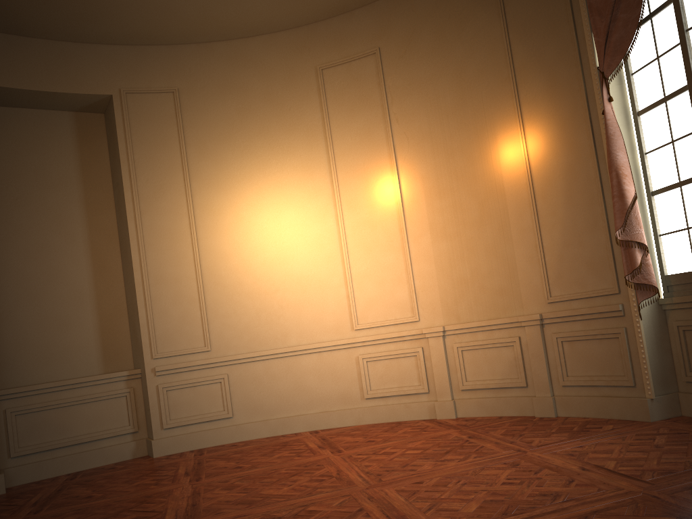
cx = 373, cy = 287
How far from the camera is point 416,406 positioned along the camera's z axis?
5935 millimetres

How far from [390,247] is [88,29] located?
12.0ft

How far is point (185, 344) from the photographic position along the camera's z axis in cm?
617

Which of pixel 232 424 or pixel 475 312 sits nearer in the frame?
pixel 475 312

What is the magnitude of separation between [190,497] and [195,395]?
2122mm

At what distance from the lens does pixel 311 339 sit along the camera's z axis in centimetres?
627

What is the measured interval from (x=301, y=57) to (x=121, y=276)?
306 centimetres

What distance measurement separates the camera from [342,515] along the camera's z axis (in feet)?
10.7

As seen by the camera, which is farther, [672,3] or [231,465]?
[231,465]

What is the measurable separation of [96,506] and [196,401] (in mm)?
1929

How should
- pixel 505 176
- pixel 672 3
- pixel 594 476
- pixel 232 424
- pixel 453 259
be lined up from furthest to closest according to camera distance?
1. pixel 232 424
2. pixel 453 259
3. pixel 505 176
4. pixel 672 3
5. pixel 594 476

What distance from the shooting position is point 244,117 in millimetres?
6439

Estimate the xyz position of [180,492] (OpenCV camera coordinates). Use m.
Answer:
(-1.39, 1.48, 4.33)

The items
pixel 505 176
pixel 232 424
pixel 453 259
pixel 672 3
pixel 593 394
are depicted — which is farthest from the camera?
pixel 232 424

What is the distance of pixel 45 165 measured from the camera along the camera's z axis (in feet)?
20.5

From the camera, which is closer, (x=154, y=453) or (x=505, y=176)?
(x=505, y=176)

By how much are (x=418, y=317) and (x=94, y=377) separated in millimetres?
3273

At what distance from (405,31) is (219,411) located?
4282 mm

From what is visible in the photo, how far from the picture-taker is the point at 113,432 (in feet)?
19.7

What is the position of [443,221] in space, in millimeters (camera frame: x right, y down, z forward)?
(677, -631, 5802)

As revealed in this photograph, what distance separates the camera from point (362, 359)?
615cm

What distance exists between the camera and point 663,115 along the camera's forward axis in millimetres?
4335

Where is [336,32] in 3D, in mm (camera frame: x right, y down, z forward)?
(-394, -2677, 6307)
